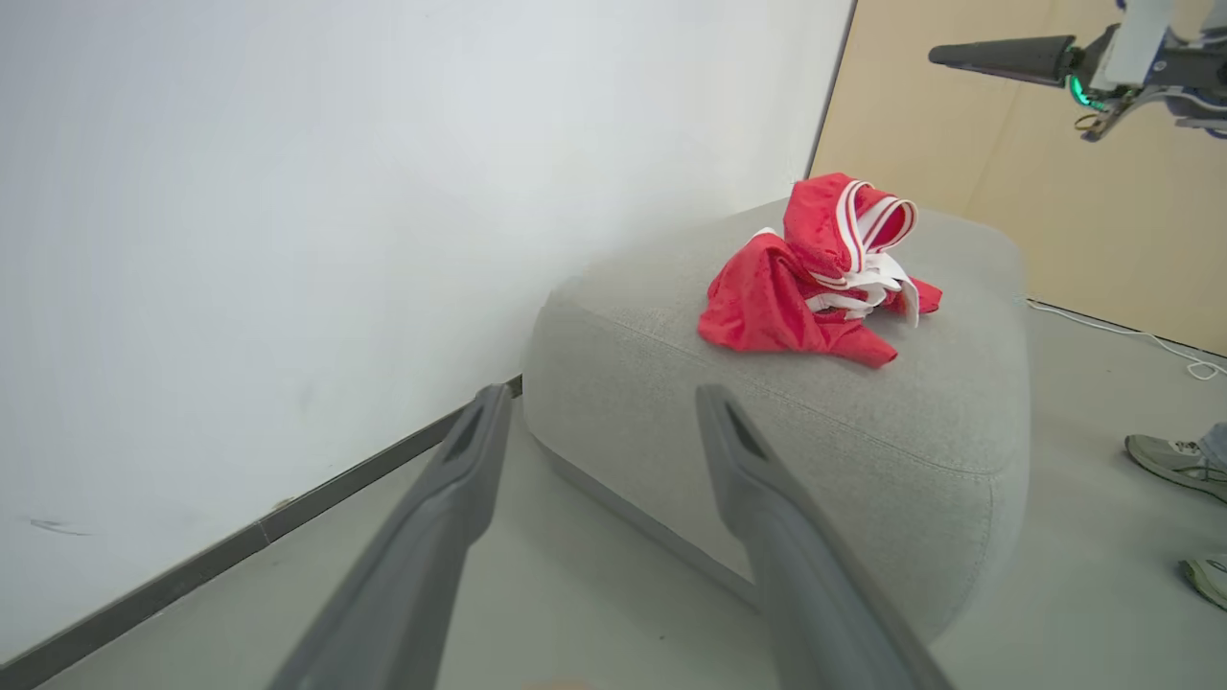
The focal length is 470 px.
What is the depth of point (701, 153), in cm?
110.8
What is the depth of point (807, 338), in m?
0.417
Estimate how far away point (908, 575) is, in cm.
37.1
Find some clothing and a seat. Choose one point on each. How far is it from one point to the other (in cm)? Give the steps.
Clothing: at (786, 297), depth: about 41.5 cm
Seat: at (863, 432), depth: about 38.7 cm
Difference in the image plane: about 12.6 cm
Depth difference = 41.5 - 38.7 = 2.8 cm
Total distance = sqrt(difference in the image plane^2 + depth difference^2) = sqrt(12.6^2 + 2.8^2) = 12.9 cm
